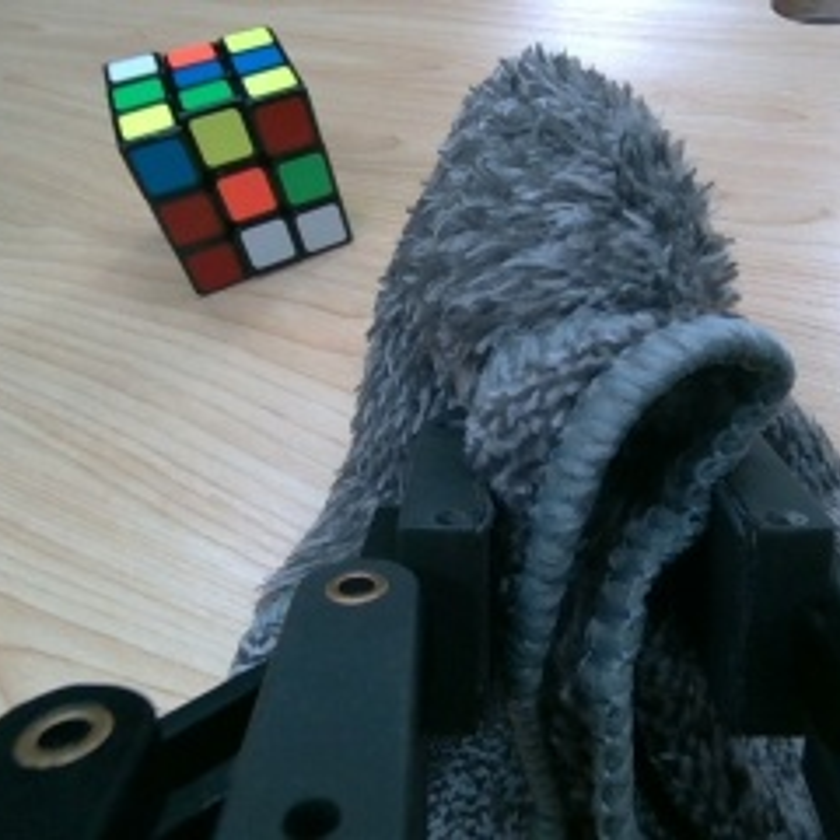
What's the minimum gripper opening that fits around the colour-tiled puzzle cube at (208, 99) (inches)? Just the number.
2.2

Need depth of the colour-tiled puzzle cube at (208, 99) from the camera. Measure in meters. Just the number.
0.221

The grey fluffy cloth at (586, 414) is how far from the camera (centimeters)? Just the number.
7.2

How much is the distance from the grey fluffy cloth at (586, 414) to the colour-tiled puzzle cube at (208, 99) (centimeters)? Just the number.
20.1

